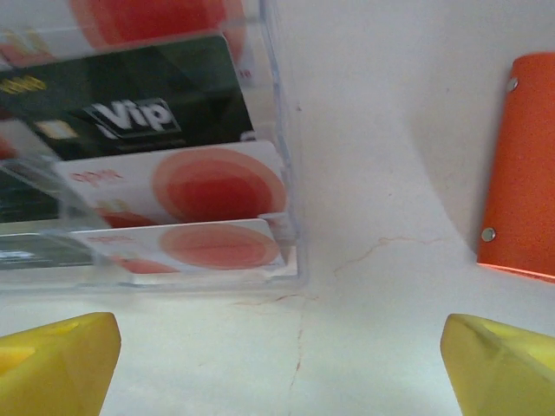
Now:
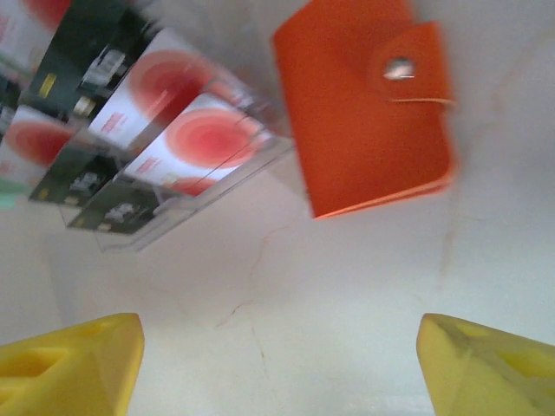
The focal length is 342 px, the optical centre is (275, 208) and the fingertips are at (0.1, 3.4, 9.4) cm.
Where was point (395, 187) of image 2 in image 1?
out of view
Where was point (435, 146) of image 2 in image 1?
out of view
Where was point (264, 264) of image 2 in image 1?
[365, 267]
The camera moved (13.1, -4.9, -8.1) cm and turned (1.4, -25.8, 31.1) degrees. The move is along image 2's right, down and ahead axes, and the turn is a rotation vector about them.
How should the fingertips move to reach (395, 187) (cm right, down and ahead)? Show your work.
Match in image 1: out of view, so can't triangulate
Estimated depth ≈ 14.4 cm
Right of the camera = (x − centre x) × depth / focal length = (395 − 275) × 14.4 / 342 = 5.1 cm
Down from the camera = (y − centre y) × depth / focal length = (187 − 208) × 14.4 / 342 = -0.9 cm
Offset = (right, down, depth) − fingertips = (5.1, -0.9, 14.4) − (0.1, 3.4, 9.4) = (5.0, -4.3, 5.0) cm
Between the fingers? no
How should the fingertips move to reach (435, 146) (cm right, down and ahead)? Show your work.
Match in image 1: out of view, so can't triangulate
Estimated depth ≈ 13.4 cm
Right of the camera = (x − centre x) × depth / focal length = (435 − 275) × 13.4 / 342 = 6.3 cm
Down from the camera = (y − centre y) × depth / focal length = (146 − 208) × 13.4 / 342 = -2.4 cm
Offset = (right, down, depth) − fingertips = (6.3, -2.4, 13.4) − (0.1, 3.4, 9.4) = (6.2, -5.8, 4.0) cm
Between the fingers? no
